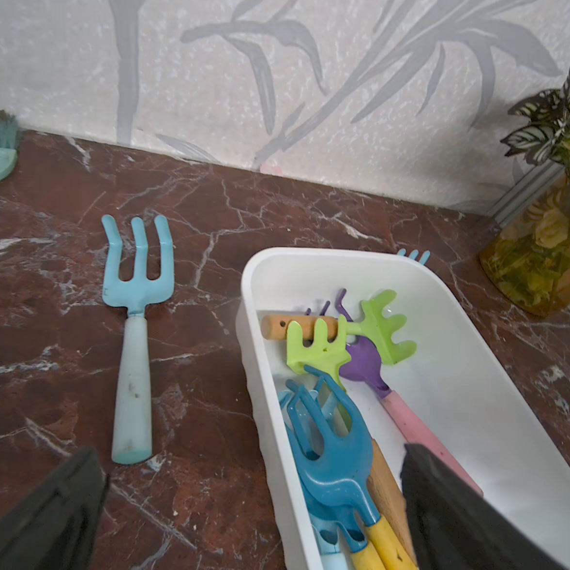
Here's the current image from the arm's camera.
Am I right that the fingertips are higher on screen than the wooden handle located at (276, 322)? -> No.
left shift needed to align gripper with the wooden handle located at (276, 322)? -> no
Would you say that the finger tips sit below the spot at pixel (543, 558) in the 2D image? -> No.
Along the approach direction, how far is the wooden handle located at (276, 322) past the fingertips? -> 190 millimeters forward.
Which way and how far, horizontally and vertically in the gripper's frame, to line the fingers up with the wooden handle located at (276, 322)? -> 24 millimeters right; 84 millimeters down.
